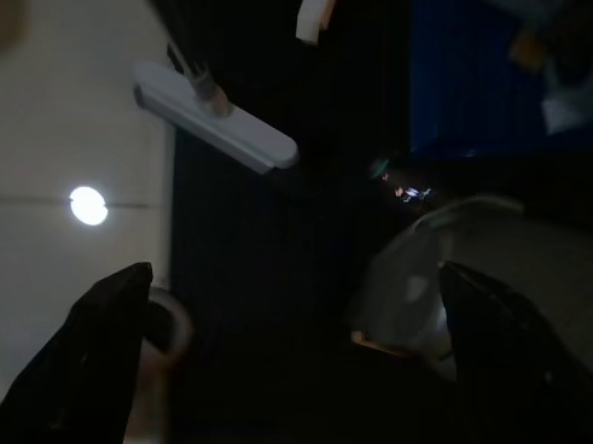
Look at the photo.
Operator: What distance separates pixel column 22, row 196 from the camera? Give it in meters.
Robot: It's about 0.626 metres away.
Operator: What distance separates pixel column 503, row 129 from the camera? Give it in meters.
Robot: It's about 0.625 metres away.
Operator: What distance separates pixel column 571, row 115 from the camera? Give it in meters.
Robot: It's about 0.608 metres away.
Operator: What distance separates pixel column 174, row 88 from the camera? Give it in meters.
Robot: It's about 0.547 metres away.
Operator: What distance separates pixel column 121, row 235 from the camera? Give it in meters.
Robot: It's about 0.632 metres away.
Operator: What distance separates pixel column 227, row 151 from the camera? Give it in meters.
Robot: It's about 0.566 metres away.
